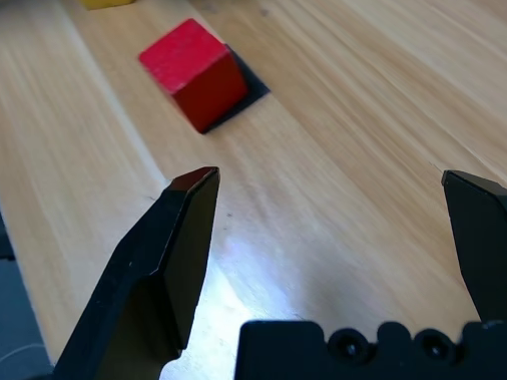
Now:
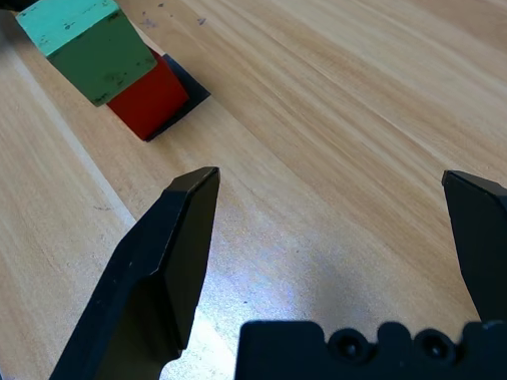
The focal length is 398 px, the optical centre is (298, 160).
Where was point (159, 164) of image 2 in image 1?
[213, 159]
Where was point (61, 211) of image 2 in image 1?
[113, 196]
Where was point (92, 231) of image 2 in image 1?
hidden
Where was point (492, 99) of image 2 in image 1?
out of view
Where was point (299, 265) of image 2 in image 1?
[354, 282]
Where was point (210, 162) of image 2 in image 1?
[267, 164]
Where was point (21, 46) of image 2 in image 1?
[78, 18]
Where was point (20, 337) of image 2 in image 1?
[69, 320]
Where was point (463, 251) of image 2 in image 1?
on the gripper
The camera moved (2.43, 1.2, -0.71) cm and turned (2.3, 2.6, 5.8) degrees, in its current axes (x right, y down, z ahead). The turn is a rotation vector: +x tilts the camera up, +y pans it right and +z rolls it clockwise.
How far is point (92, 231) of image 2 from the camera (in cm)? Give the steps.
Match in image 1: hidden, so can't triangulate
Estimated depth ≈ 22.2 cm
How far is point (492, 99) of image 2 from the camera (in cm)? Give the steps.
Match in image 1: out of view, so can't triangulate
Estimated depth ≈ 22.1 cm
